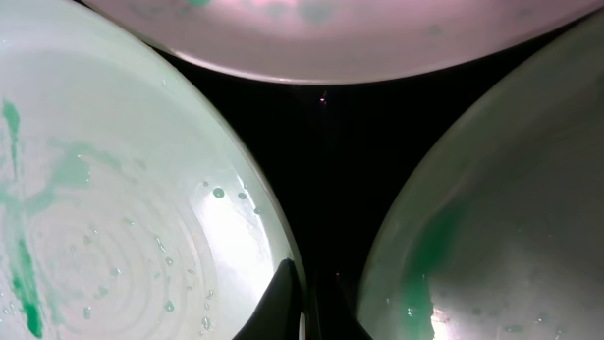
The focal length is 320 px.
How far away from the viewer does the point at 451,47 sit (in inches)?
2.82

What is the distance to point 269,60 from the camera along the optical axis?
0.082 metres

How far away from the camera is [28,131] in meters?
0.112

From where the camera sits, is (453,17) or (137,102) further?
(137,102)

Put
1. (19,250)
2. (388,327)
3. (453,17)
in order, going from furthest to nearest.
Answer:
1. (19,250)
2. (388,327)
3. (453,17)

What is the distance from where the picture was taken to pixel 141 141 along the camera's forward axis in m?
0.102

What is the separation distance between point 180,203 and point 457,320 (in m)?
0.091

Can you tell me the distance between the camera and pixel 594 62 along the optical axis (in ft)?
0.237

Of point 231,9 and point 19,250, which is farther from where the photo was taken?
point 19,250

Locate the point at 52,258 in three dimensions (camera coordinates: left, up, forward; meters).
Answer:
(0.097, -0.035, 0.122)

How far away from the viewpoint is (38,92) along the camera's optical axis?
0.352ft

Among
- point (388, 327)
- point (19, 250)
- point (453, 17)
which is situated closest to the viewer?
point (453, 17)

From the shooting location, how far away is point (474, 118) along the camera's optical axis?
77mm

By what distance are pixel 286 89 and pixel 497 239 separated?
70 mm

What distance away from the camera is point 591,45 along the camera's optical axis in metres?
0.071

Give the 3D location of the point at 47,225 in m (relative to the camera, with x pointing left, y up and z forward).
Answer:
(0.096, -0.021, 0.119)

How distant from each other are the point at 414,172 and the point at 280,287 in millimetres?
44

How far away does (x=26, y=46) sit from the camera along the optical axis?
10.4cm

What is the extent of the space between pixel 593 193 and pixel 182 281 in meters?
0.123

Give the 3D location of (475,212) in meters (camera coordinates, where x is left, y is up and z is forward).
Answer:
(-0.046, -0.011, 0.084)

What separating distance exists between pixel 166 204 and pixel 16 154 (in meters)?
0.064

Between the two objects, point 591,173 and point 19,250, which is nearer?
point 591,173
